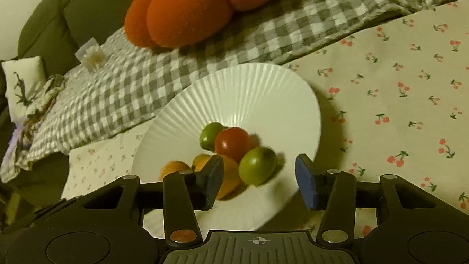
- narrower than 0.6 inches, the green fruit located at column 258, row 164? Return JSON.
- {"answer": false}
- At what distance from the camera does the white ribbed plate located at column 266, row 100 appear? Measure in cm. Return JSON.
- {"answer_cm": 27.3}
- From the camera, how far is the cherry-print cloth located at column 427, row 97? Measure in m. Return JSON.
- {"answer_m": 0.207}
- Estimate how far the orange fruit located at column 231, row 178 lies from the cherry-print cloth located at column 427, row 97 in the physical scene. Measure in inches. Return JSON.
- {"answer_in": 7.7}
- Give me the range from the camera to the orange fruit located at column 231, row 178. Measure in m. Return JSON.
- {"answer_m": 0.212}
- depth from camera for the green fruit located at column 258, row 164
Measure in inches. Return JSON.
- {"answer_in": 8.1}
